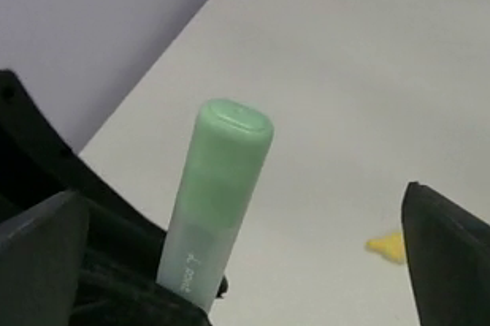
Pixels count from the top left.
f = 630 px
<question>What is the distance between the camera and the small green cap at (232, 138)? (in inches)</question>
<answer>It's about 7.2 in away.</answer>
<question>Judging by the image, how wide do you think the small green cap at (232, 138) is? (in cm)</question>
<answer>2.3 cm, roughly.</answer>
